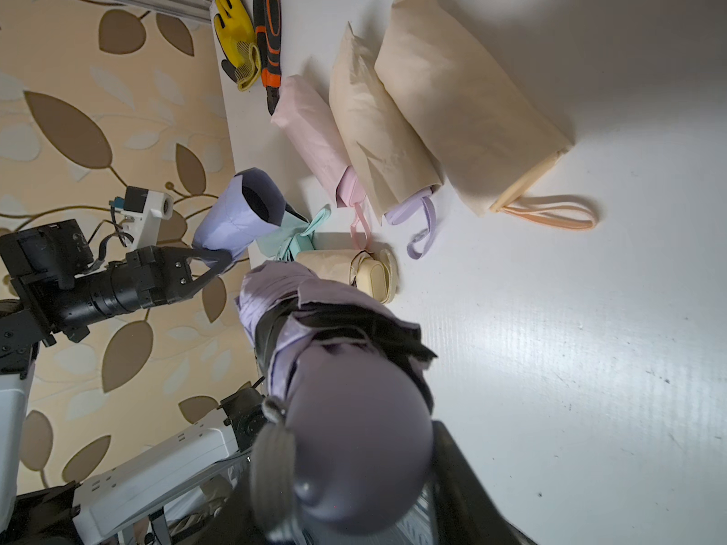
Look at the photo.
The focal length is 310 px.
the spot at [152, 415] camera range	73.8 centimetres
the spot at [149, 269] or the spot at [658, 359] nearer camera	The spot at [658, 359]
camera depth of the spot at [182, 193]	72.1 centimetres
closer: the spot at [259, 43] or the spot at [638, 373]	The spot at [638, 373]
depth of the spot at [598, 216]	19.4 centimetres
